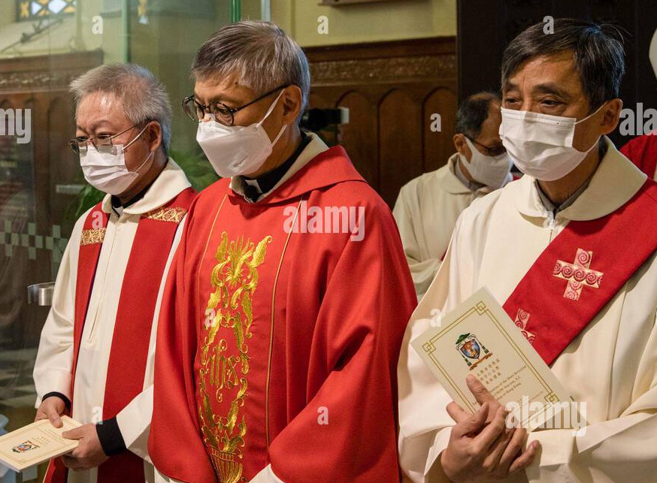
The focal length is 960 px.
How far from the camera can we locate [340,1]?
16.7 feet

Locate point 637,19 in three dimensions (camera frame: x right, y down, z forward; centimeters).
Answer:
(145, -104, 450)

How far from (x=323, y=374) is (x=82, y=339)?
0.89m

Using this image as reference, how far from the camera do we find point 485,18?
4567 millimetres

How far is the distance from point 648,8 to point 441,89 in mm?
1139

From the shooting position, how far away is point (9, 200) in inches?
120

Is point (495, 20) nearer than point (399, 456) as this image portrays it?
No

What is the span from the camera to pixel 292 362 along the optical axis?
2.09m

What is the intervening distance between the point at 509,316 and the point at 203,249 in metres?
0.80

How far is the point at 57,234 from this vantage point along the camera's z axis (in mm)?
3166

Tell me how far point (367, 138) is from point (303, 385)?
3418 mm

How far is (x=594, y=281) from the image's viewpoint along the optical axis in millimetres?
1854

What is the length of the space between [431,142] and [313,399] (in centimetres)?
343

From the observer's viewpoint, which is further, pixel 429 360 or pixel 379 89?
pixel 379 89

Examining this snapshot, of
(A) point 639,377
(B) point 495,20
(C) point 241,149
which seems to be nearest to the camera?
(A) point 639,377

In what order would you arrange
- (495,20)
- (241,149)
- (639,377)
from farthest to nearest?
(495,20) > (241,149) > (639,377)

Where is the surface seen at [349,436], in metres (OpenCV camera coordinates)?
(0.04, 0.40, 1.95)

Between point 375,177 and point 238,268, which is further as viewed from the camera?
point 375,177

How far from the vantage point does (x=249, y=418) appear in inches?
85.1

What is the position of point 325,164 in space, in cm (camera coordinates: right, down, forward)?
(-1, -18, 219)

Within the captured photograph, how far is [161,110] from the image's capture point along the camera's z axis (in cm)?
264

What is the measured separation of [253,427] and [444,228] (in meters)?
1.76

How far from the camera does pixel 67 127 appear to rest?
3.19 meters
